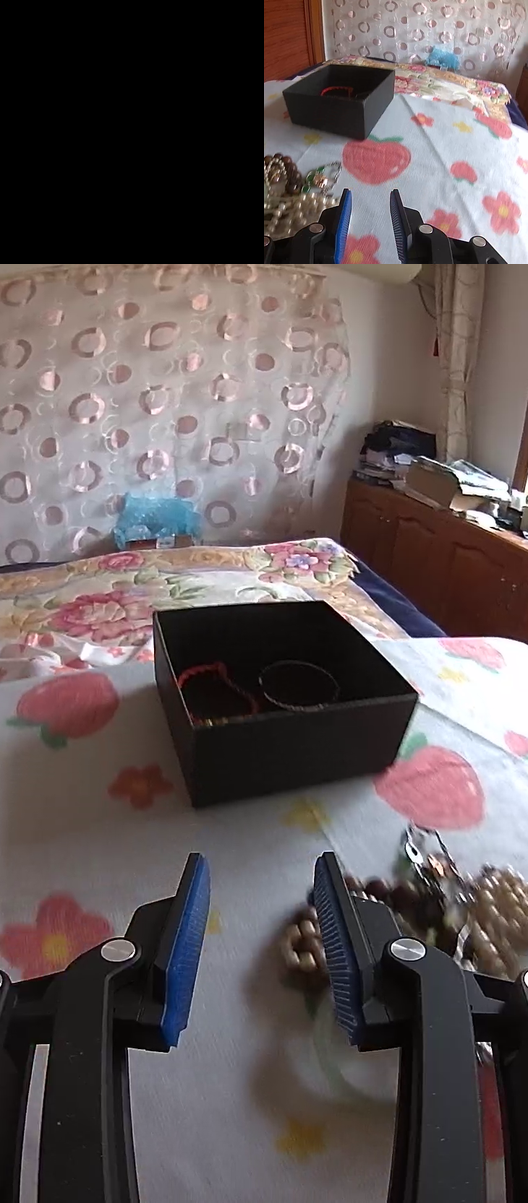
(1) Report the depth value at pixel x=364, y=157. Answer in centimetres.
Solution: around 19.7cm
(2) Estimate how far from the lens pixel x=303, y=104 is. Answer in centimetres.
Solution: around 20.6cm
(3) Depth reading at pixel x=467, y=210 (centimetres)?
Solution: around 15.3cm
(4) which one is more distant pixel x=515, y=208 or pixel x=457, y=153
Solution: pixel x=457, y=153
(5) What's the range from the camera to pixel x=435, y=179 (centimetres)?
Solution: around 18.1cm
